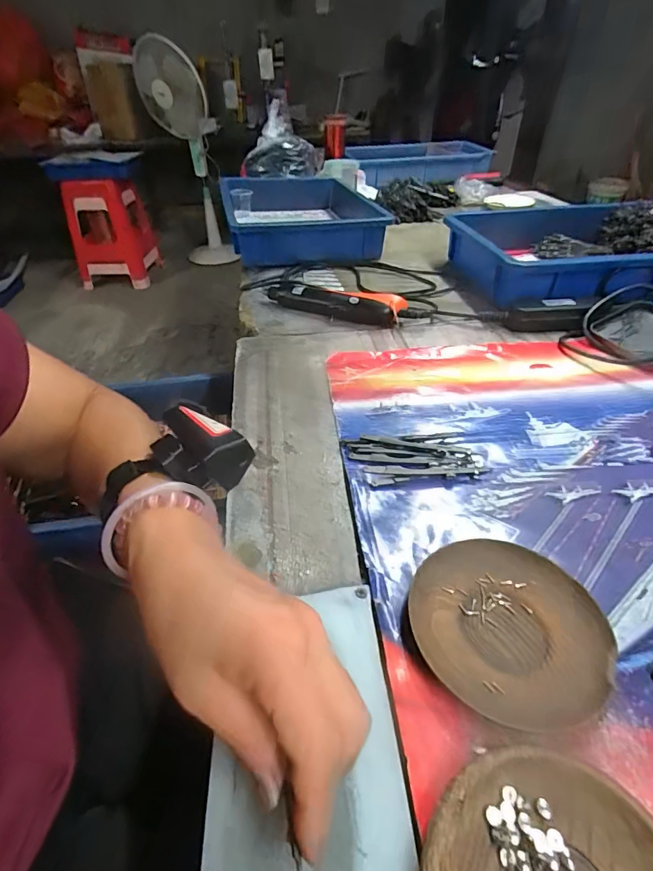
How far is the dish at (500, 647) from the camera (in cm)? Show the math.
Edges: (412, 635), (614, 635)
Physical size ~ 12.4 cm
Apparent size = 614 - 412 = 202 px
Focal length ~ 440 px
Distance from the camera = focal length * physical size / apparent size = 440 * 12.4 / 202 = 27.0 cm
